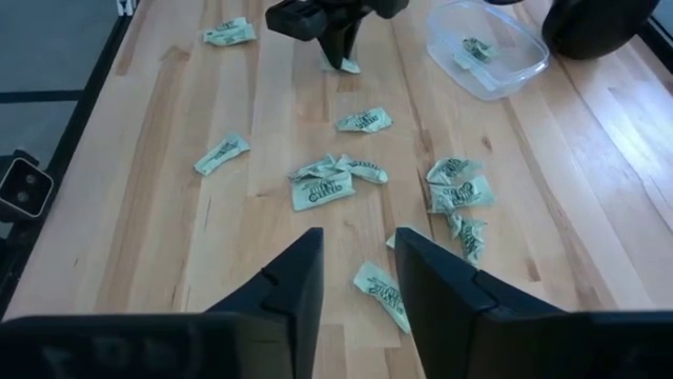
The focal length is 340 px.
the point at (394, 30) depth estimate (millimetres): 481
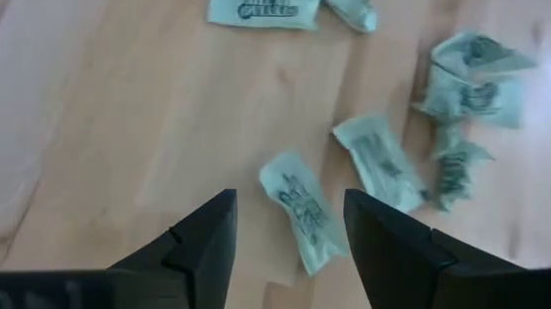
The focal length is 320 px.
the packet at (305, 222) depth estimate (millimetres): 164
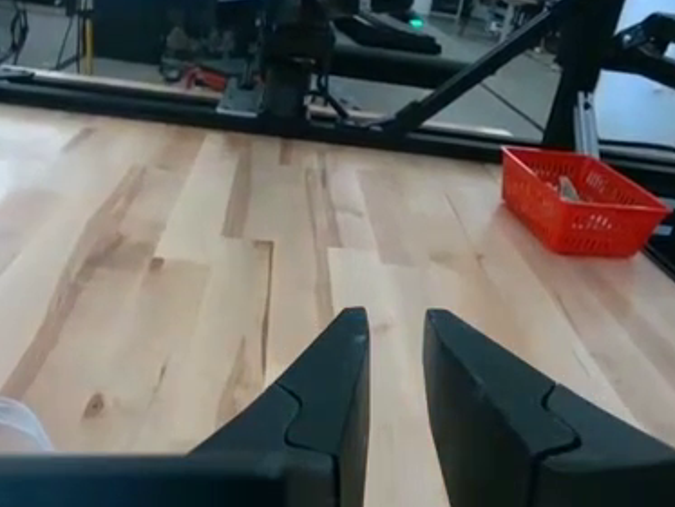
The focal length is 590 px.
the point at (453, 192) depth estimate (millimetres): 637
